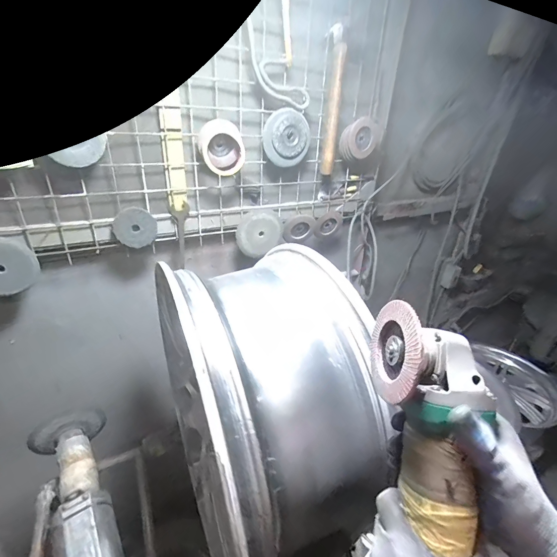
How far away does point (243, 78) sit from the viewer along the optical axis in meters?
0.625

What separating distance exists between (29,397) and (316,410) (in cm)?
69.0

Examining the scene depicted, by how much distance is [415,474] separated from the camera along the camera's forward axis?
279 millimetres

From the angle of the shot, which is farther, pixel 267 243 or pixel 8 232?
pixel 267 243

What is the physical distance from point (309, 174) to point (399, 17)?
37.2cm

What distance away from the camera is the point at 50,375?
708 mm

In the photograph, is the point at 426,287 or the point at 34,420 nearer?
the point at 34,420

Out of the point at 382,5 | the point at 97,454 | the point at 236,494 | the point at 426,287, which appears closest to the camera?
the point at 236,494

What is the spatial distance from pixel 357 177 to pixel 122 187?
0.572 metres

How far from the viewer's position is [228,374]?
337mm

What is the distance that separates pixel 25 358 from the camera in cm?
67.2

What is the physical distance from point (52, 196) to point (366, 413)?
0.628 metres

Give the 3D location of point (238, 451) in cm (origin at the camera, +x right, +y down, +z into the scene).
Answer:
(-4.0, 17.3, 31.2)

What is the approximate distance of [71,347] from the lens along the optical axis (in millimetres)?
719

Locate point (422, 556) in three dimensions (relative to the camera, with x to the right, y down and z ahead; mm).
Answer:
(119, 229, 257)

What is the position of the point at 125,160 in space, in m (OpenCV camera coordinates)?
(-0.292, -0.225, 0.594)

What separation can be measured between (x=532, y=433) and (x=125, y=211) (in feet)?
4.691

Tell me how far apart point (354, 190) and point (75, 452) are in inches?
34.61

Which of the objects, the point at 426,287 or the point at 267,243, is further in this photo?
the point at 426,287

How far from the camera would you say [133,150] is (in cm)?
59.3

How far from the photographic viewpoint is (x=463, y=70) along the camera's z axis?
819mm

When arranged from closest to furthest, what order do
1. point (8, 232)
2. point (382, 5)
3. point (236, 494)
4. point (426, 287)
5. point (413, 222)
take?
point (236, 494) → point (8, 232) → point (382, 5) → point (413, 222) → point (426, 287)

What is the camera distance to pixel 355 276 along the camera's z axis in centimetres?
101.0
